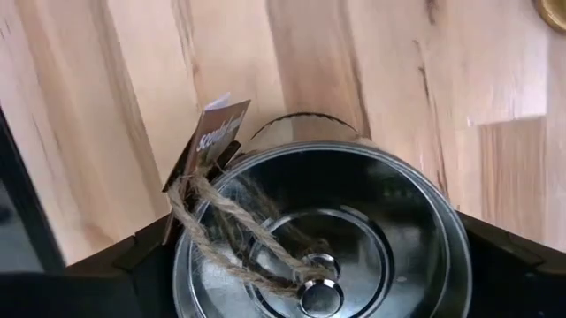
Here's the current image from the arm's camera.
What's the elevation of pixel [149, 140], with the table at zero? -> Its height is 0.0 inches.
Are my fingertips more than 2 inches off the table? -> yes
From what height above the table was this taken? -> It's 6.7 inches up.
